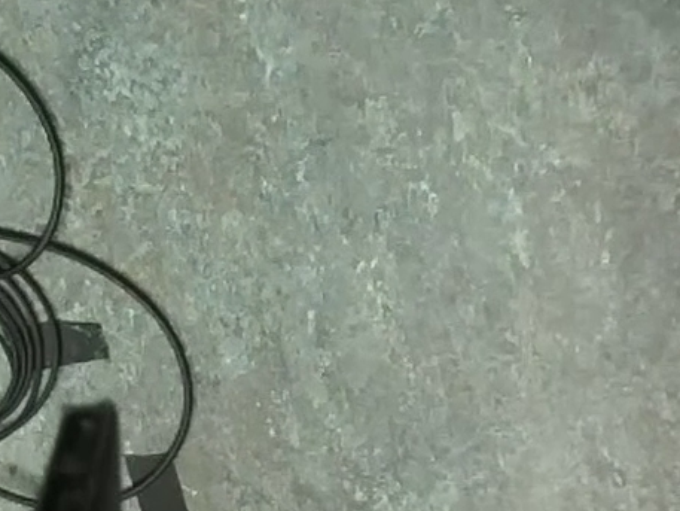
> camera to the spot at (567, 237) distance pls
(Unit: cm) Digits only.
95.9
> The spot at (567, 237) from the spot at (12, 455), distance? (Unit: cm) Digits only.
58.8
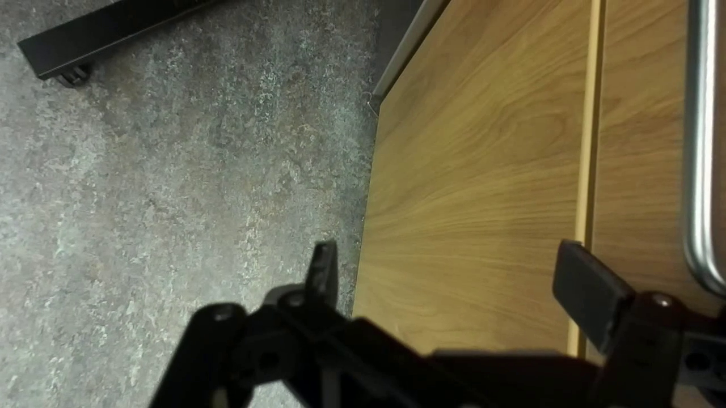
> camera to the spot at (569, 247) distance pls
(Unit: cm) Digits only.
15.1
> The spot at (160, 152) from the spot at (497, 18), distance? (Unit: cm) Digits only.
68.1
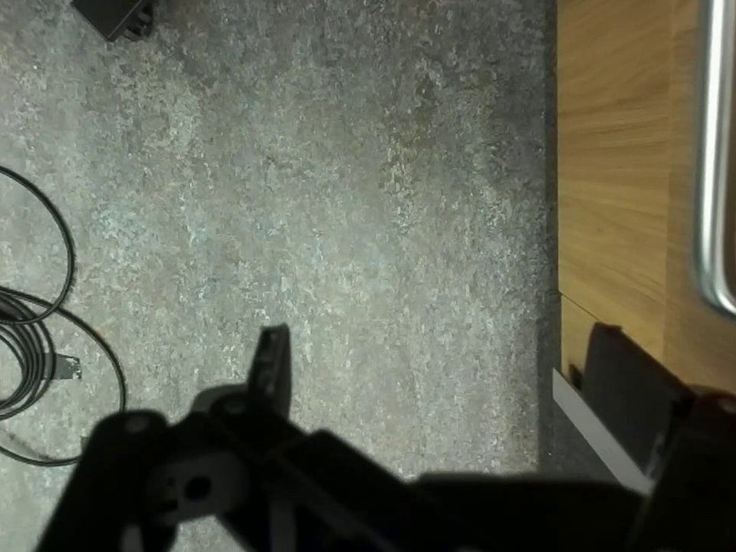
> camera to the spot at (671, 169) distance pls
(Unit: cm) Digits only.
49.2
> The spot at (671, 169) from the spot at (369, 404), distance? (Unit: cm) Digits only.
59.4
